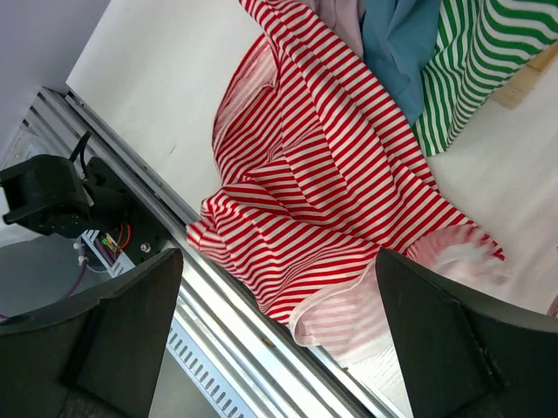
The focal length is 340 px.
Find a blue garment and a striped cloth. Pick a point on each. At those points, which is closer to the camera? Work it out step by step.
Blue garment: at (399, 28), depth: about 29.7 cm
Striped cloth: at (328, 180), depth: about 35.9 cm
Depths: 29.7 < 35.9
Closer: blue garment
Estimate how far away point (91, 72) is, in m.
0.568
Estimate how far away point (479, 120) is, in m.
0.333
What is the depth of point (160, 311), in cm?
12.5
